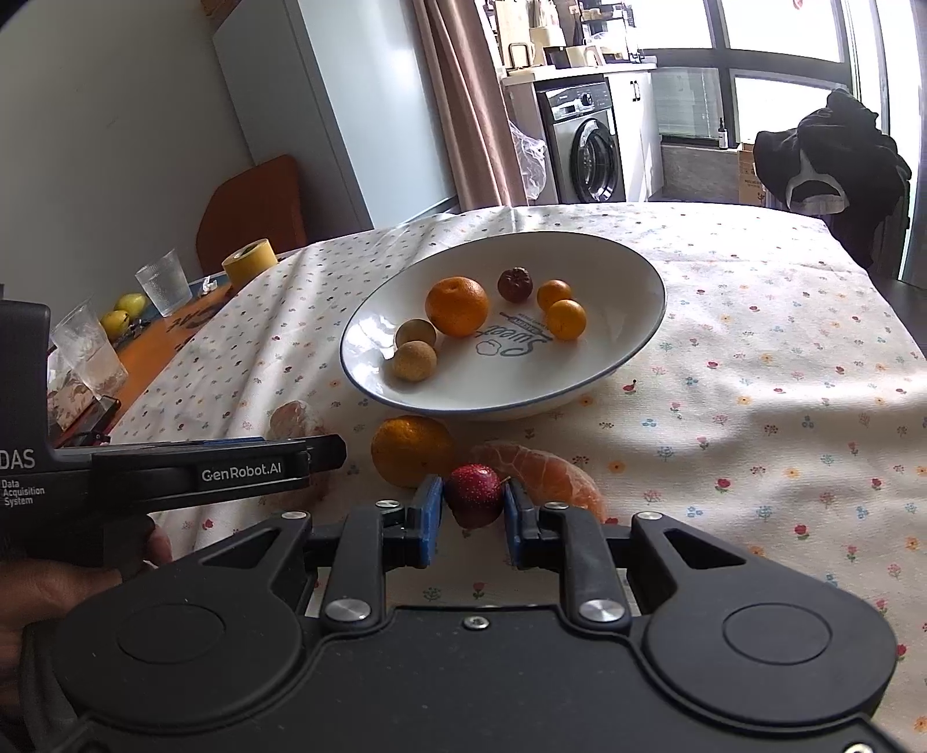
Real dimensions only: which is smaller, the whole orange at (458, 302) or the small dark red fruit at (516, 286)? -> The small dark red fruit
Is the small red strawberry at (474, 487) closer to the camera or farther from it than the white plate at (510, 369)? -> Closer
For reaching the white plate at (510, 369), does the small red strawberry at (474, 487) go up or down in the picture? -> Up
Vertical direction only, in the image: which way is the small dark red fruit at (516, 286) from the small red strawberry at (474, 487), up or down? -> Up
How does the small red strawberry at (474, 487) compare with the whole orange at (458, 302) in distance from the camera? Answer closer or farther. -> Closer
